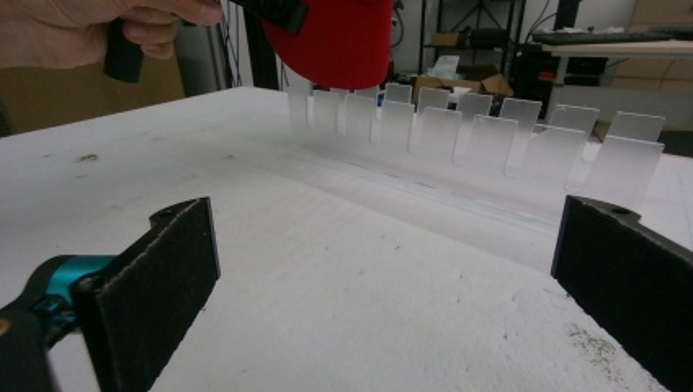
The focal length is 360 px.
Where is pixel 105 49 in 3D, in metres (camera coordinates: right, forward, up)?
(-0.171, 0.251, 0.104)

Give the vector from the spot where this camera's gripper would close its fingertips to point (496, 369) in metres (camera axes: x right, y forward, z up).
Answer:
(0.054, 0.035, -0.066)

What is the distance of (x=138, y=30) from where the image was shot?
241 mm

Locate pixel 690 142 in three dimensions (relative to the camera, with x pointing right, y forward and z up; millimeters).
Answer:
(942, 967, 144)

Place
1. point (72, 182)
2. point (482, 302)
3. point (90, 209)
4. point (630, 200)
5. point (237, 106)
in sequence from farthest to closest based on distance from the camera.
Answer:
point (237, 106), point (72, 182), point (90, 209), point (630, 200), point (482, 302)

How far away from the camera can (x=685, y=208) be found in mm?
255

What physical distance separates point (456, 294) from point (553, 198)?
10.2 centimetres

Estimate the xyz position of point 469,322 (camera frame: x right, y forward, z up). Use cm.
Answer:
(5.9, 17.0, -6.1)

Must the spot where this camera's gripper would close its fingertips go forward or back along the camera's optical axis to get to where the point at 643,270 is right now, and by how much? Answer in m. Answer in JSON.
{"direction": "back", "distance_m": 0.044}

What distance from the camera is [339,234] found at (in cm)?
23.8

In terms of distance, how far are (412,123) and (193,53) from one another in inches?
71.93

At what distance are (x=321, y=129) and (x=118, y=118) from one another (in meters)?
0.347

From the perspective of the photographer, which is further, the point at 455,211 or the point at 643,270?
the point at 455,211

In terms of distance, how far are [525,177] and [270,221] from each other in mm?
178

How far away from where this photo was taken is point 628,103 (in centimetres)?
156.6

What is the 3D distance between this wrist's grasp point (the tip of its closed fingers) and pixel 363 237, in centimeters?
12.4

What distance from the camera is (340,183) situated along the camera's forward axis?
0.306m

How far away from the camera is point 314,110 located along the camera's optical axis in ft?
1.155

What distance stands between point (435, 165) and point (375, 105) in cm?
7.4

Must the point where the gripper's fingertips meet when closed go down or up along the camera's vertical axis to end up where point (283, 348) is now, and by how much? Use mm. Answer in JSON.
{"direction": "down", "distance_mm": 63}

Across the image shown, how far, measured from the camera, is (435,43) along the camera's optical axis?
3.128 m

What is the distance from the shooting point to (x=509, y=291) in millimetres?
187

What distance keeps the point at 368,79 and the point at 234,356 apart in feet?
0.748

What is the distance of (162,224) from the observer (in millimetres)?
72

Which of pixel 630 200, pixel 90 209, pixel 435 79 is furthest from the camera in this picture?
pixel 435 79

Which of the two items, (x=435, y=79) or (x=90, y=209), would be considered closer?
(x=90, y=209)

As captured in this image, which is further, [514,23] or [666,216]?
[514,23]
